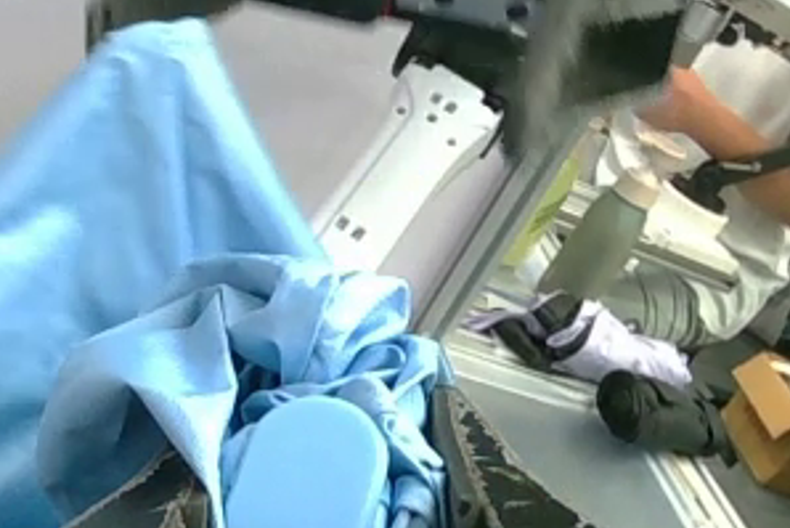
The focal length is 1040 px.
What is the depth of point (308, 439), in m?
0.109
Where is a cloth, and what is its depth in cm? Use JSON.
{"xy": [136, 295], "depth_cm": 14.5}
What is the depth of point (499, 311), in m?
1.030
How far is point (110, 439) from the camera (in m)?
0.124
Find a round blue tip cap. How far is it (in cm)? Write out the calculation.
Location: (308, 486)
Edges: (237, 470), (376, 514)
Size in the image = sqrt((376 - 237)^2 + (514 - 470)^2) = 146 px
Physical size: about 1.5 cm
Depth = focal length * physical size / size in the image = 1040 * 1.5 / 146 = 10.7 cm
